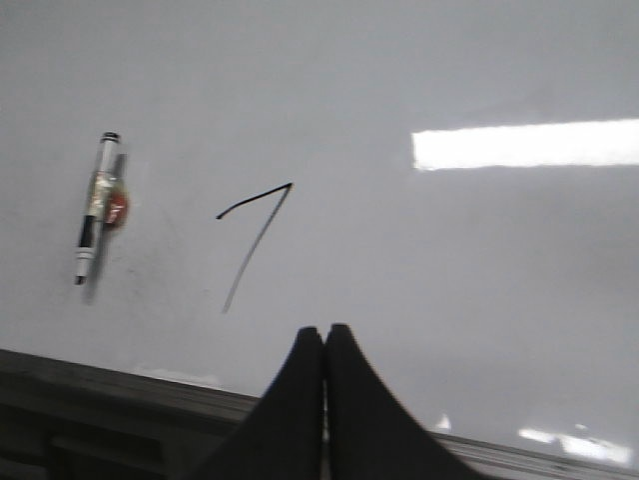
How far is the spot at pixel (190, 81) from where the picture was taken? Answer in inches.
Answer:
18.2 in
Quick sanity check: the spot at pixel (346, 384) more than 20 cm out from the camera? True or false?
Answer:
false
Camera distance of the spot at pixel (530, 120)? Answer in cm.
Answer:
34.4 cm
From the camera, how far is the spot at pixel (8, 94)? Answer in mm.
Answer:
548 mm
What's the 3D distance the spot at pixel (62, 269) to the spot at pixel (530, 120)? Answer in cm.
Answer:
40.2 cm
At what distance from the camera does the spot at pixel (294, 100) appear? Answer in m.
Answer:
0.415 m
